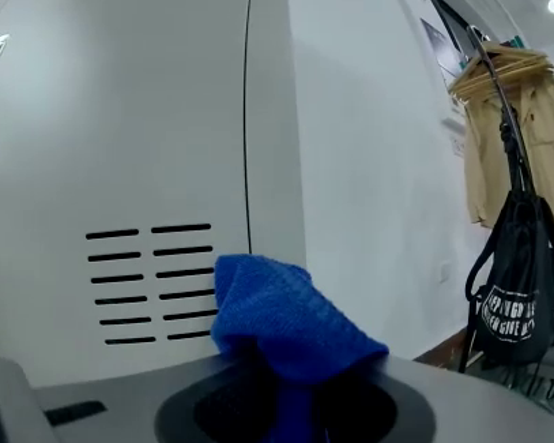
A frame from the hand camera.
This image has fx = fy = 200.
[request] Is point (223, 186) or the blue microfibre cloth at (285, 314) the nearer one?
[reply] the blue microfibre cloth at (285, 314)
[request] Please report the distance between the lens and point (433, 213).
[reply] 78.9cm
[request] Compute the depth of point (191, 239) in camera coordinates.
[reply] 10.0cm
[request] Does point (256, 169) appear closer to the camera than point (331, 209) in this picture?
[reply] yes
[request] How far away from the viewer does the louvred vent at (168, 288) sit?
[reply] 9.5cm
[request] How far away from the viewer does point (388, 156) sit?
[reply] 73.1cm
